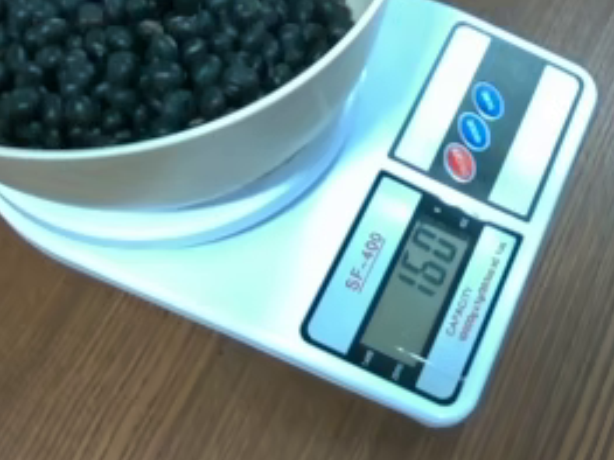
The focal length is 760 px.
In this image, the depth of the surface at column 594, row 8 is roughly 0.322 meters.
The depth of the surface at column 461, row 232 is 0.263 meters.
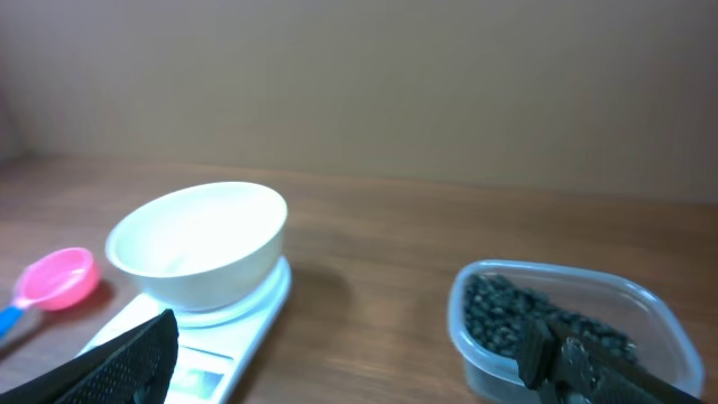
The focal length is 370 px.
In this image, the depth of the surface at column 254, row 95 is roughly 0.647 meters.
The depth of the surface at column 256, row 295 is 0.356 meters.
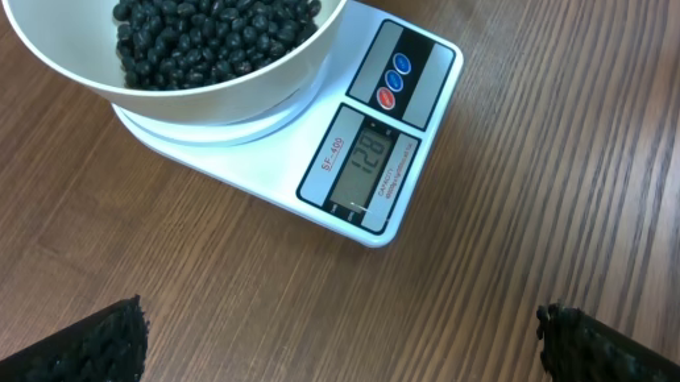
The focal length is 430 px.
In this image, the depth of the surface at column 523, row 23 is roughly 0.315 meters.
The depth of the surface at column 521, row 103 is 0.294 meters.
